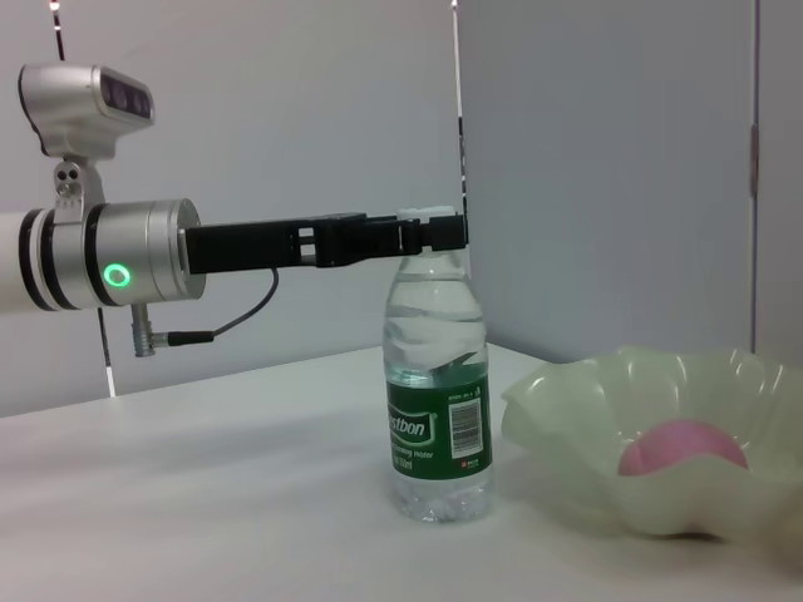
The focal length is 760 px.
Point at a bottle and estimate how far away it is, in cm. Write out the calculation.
Position in the image: (437, 401)
Opposite edges: (428, 251), (446, 520)
Size in the image = √((446 − 428)² + (520 − 251)²) = 270 px
Actual size ≈ 15.3 cm
Distance = focal length × actual size / size in the image = 760 × 15.3 / 270 = 43.1 cm
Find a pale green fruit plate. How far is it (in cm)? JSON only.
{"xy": [563, 414], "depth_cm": 50.2}
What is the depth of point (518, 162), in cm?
77.0
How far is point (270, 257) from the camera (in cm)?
40.3
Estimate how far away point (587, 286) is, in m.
0.700
